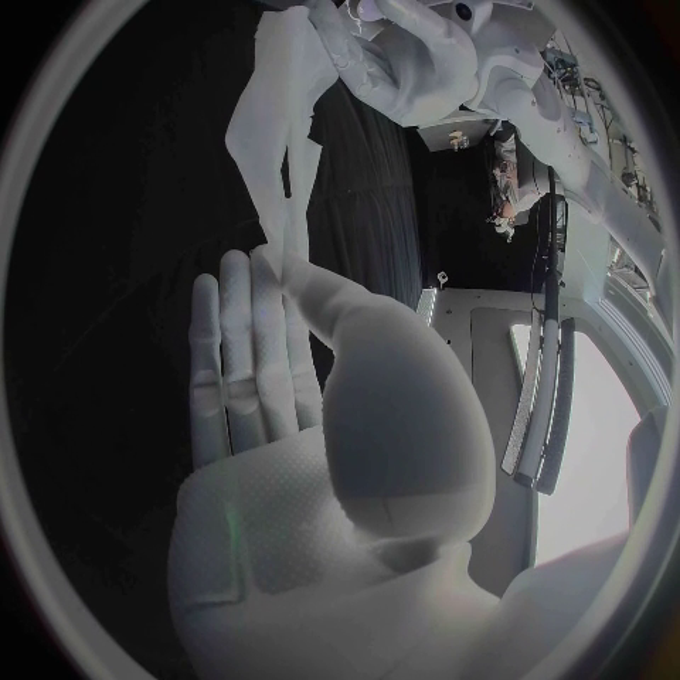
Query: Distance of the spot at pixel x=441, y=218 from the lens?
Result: 2.10 meters
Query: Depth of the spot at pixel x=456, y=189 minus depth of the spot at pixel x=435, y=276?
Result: -0.74 meters
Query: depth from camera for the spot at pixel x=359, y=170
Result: 0.92 meters
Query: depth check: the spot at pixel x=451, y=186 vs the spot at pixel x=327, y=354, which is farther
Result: The spot at pixel x=451, y=186
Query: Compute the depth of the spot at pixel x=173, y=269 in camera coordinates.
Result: 0.33 meters
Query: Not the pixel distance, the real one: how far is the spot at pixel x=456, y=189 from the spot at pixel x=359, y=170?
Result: 1.80 meters
